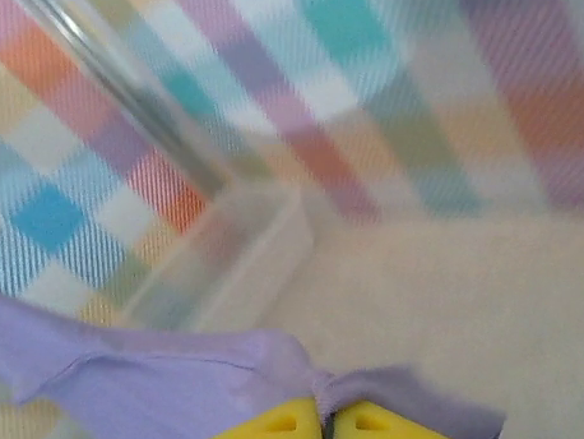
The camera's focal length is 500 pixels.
Tell me if the spot at column 105, row 260 is nearer to the camera than 100 cm. True or false?
Answer:
true
The spot at column 403, row 342 vs the spot at column 291, row 414: how much deeper into the scene is the first?
Answer:
49.5 cm
Camera-to-spot at column 564, row 232 range?
Answer:
54.7 cm
Report the depth difference of the spot at column 269, row 118 with respect to the spot at column 527, row 175.
Answer:
18.4 cm
